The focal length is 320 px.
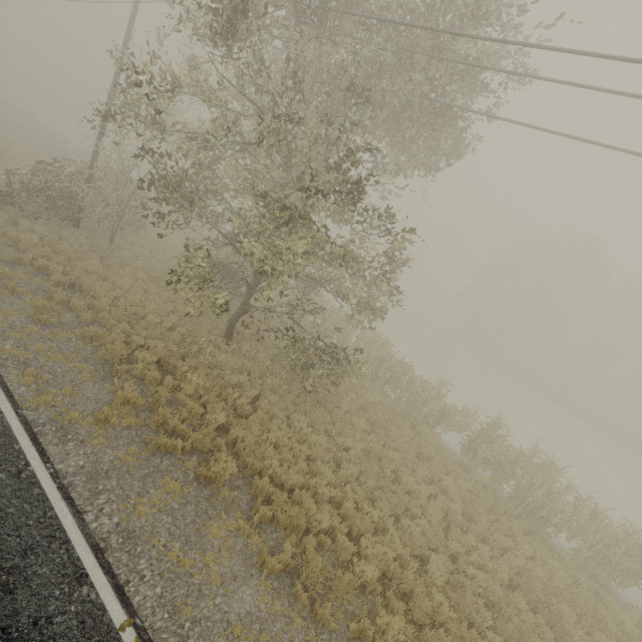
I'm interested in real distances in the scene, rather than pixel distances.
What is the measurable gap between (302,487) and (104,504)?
466cm

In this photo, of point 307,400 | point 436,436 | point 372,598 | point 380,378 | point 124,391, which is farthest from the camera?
point 380,378

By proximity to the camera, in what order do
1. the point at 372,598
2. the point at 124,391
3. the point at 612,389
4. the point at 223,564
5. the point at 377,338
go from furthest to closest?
the point at 612,389, the point at 377,338, the point at 124,391, the point at 372,598, the point at 223,564

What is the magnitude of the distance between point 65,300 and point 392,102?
1295 centimetres

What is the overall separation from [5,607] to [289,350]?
7988mm

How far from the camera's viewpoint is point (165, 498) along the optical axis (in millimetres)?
6777

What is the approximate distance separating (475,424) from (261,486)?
15.9 metres

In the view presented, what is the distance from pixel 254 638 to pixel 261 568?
1114 millimetres

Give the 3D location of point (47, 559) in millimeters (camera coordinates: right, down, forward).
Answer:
(-4238, 3694, 4977)

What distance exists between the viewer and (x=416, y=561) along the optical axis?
812cm

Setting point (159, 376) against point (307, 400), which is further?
point (307, 400)

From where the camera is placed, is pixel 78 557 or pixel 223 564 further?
pixel 223 564

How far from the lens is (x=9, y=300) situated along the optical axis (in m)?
10.1

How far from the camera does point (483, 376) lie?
29.1 metres

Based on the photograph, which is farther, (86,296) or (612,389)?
(612,389)

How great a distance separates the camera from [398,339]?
91.7 ft

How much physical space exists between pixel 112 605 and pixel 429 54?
492 inches

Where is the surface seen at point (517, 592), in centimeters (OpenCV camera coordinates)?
(526, 728, 861)

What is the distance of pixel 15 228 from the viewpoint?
14.6 meters

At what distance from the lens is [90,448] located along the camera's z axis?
702 centimetres

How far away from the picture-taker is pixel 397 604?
272 inches

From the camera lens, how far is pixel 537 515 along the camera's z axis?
1117 cm
